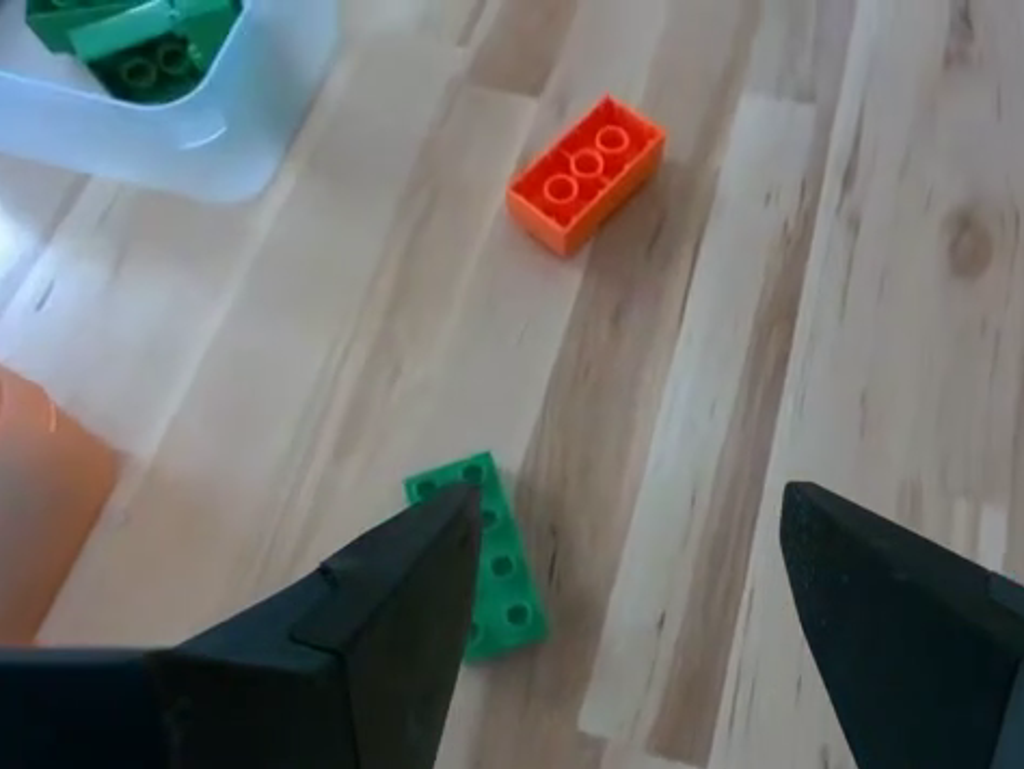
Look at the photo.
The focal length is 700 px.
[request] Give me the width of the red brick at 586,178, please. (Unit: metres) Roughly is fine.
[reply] 0.04 m
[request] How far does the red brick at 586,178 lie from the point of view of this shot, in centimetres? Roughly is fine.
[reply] 28 cm
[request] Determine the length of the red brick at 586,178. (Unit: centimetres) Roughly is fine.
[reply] 7 cm
